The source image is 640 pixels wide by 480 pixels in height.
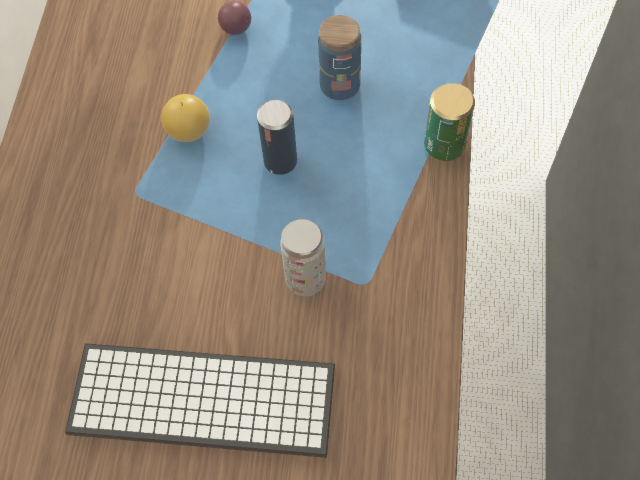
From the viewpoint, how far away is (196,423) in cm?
122.5

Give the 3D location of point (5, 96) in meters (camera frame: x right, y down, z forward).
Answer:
(-0.508, -0.232, 1.454)

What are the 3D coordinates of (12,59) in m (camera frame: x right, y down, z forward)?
(-0.501, -0.294, 1.468)

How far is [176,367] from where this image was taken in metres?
1.260

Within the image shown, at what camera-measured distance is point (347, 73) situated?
1.409 meters

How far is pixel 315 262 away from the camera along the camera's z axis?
122.2cm

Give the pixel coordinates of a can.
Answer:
(277, 136)

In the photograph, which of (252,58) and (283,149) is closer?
(283,149)

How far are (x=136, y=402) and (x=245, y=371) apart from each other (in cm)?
15.5

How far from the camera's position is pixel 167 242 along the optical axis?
1.366m

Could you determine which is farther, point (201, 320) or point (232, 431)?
point (201, 320)

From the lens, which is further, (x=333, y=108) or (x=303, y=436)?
(x=333, y=108)

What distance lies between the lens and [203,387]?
4.092 feet

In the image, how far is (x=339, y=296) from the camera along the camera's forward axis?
1319mm

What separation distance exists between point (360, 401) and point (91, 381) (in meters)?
0.375

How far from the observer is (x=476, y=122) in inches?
92.88

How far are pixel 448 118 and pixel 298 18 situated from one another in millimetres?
390

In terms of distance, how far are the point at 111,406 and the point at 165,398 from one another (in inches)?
2.93

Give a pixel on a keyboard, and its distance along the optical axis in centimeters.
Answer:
[203,400], 123.6 centimeters
